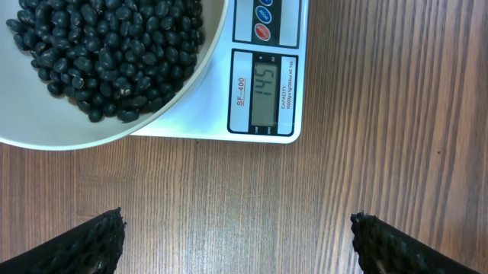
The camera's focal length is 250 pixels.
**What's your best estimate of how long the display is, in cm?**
5.1

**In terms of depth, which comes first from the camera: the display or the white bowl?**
white bowl

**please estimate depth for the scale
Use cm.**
19.9

